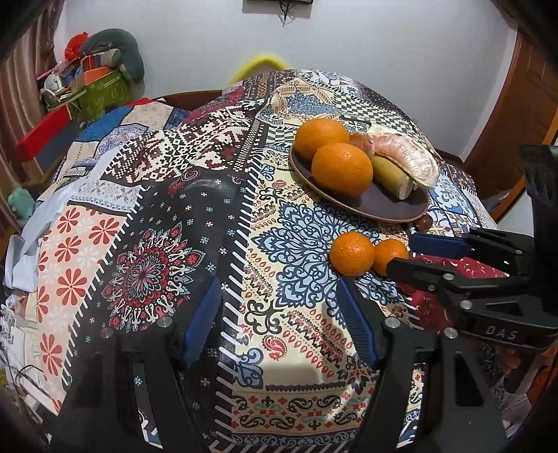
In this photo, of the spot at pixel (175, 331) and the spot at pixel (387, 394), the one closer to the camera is the spot at pixel (387, 394).
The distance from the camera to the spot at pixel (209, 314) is 89 mm.
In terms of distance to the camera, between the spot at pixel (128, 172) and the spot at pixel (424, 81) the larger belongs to the spot at pixel (424, 81).
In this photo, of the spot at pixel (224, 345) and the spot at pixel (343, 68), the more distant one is the spot at pixel (343, 68).
